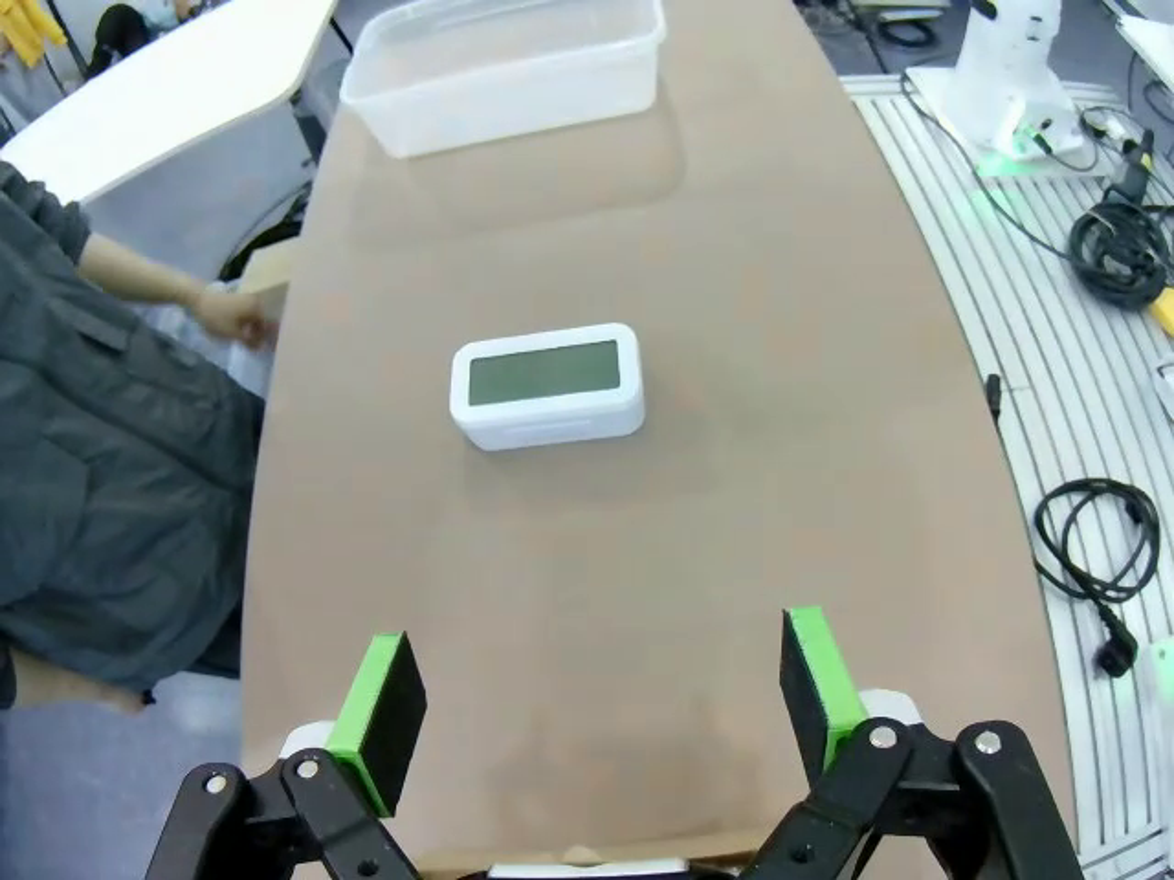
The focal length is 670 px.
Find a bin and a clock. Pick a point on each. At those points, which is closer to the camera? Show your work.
Bin: pixel (507, 99), depth ≈ 58.7 cm
Clock: pixel (547, 387), depth ≈ 46.1 cm
Depths: 46.1 < 58.7
Answer: clock
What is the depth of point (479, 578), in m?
0.46
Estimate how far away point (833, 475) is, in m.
0.45
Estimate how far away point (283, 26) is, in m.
0.95
